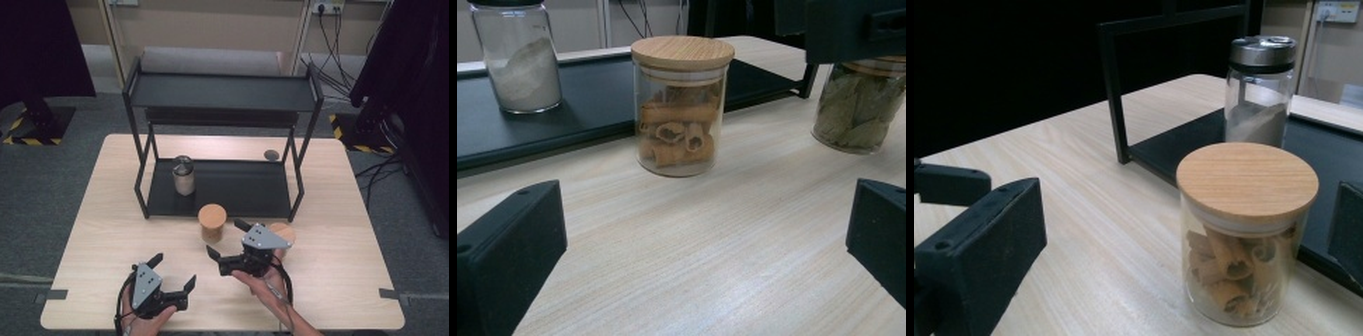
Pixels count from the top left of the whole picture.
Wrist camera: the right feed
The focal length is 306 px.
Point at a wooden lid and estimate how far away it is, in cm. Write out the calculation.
Location: (1248, 182)
Endpoints: (1180, 187), (1317, 187)
Size in the image = 1317 - 1180 = 137 px
Actual size: about 6.0 cm
Depth = focal length * actual size / size in the image = 306 * 6.0 / 137 = 13.4 cm
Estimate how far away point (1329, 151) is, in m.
0.30
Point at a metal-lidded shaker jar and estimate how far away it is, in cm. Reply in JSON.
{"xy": [1256, 90], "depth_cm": 25.2}
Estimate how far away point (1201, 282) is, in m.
0.16
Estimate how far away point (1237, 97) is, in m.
0.26
